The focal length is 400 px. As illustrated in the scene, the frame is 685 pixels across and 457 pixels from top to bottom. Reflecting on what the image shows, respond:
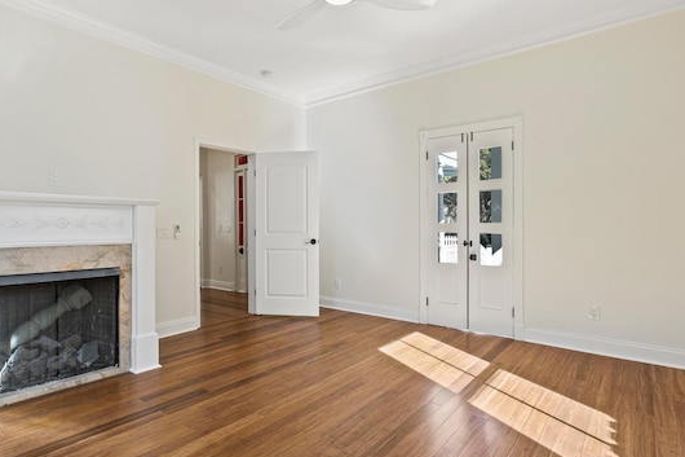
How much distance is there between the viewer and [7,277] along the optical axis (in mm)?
2652

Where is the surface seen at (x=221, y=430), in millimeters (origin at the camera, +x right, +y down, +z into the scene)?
(-709, 1182, 2315)

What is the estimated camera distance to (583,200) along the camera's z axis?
12.6 feet

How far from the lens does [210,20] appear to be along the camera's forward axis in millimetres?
3749

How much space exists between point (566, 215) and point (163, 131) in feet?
13.8

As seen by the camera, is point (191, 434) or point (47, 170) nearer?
point (191, 434)

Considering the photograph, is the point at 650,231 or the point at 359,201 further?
the point at 359,201

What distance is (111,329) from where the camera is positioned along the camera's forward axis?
3.20 m

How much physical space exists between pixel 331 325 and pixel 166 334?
183 cm

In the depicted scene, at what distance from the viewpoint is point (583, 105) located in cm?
384

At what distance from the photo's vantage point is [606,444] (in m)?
2.20

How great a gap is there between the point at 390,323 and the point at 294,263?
1441 millimetres

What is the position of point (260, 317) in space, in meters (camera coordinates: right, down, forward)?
(-1.06, 1.15, 5.12)

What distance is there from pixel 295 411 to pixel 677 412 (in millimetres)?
2445

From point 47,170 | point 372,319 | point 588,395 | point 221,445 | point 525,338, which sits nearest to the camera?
point 221,445

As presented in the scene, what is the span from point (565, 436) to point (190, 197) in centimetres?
407

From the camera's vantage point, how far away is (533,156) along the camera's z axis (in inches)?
162

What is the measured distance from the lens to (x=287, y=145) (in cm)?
577

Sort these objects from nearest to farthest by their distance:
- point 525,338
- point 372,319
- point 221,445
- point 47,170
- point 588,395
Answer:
1. point 221,445
2. point 588,395
3. point 47,170
4. point 525,338
5. point 372,319

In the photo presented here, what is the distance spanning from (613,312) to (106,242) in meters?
4.42

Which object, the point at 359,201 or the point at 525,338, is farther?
the point at 359,201

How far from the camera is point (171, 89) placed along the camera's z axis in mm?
4354

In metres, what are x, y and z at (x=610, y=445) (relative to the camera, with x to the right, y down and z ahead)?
(1.46, 1.18, 2.19)
